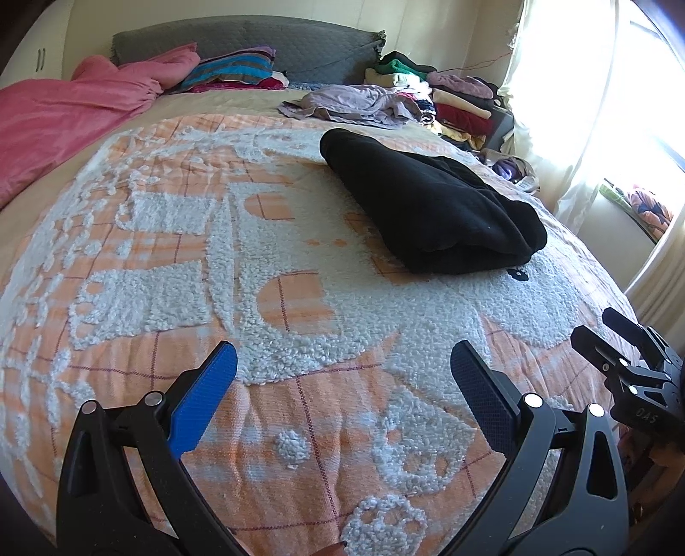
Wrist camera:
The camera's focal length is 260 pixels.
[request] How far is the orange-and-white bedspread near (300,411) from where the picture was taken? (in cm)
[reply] About 11.2 centimeters.
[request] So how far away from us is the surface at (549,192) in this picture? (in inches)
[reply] It's about 51.6 inches away.
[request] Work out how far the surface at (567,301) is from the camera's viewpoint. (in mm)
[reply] Roughly 229 millimeters from the viewpoint.
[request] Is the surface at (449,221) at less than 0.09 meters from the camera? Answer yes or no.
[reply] no
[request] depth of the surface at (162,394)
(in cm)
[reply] I'd say 6.3 centimeters.
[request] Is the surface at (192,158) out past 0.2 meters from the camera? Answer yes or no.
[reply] yes
